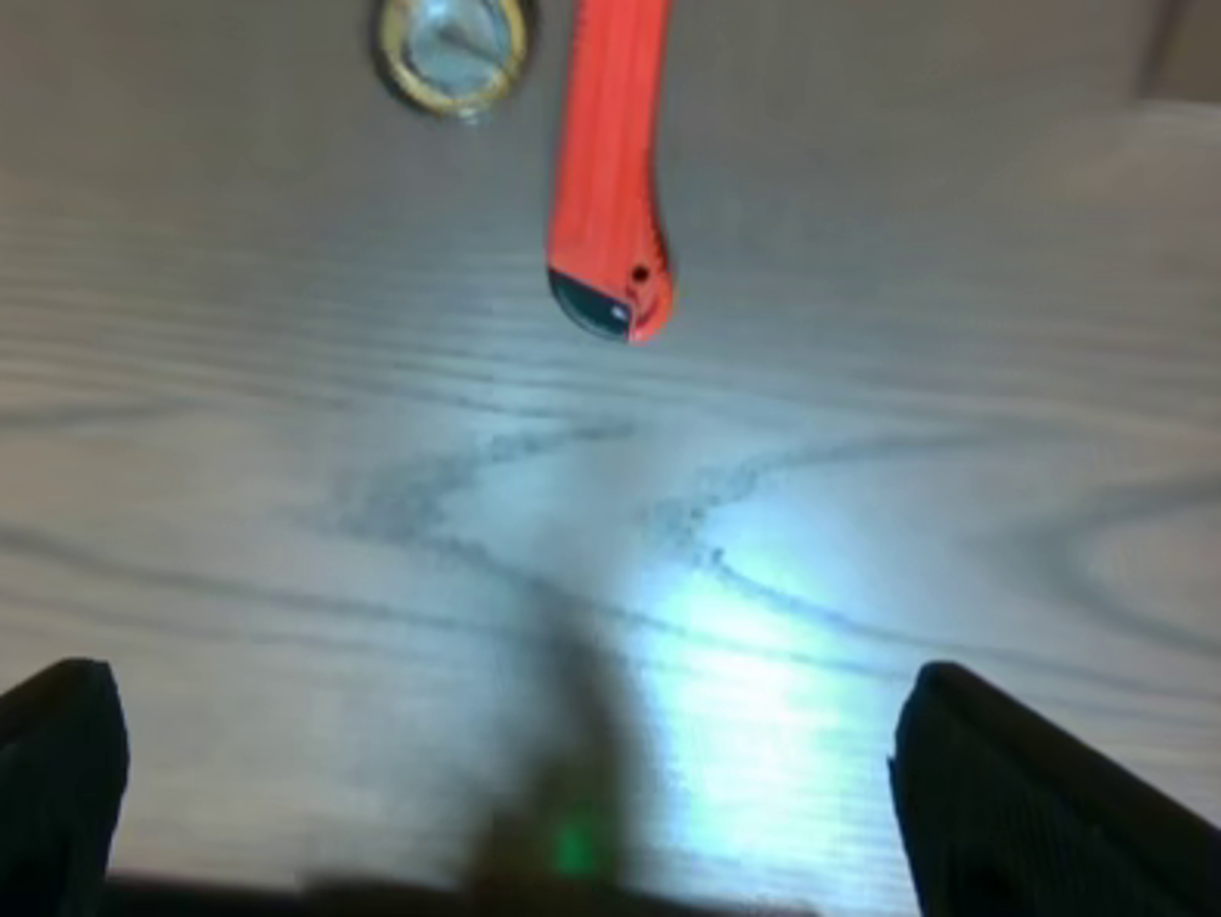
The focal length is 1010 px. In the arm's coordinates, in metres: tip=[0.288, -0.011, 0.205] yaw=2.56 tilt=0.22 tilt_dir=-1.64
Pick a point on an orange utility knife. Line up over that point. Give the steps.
Orange utility knife: pixel (605, 240)
Where the gripper would land: (572, 294)
Error right in the image ≈ 0.009 m
Error up in the image ≈ 0.015 m
Image right, in the arm's axes = (cos(yaw), sin(yaw)) = (cos(2.56), sin(2.56)) = (-0.836, 0.549)
Image up, in the arm's axes = (-sin(yaw), cos(yaw)) = (-0.549, -0.836)
Move = error right × image right + error up × image up = 0.009 × (-0.836, 0.549) + 0.015 × (-0.549, -0.836) = (-0.016, -0.008) m
Target = tip + move = (0.288, -0.011) + (-0.016, -0.008) = (0.272, -0.019) m
Length of the move = √((-0.016)² + (-0.008)²) = 0.018 m
Lined up before the move (within 0.02 m)? 0.018 < 0.02, so yes
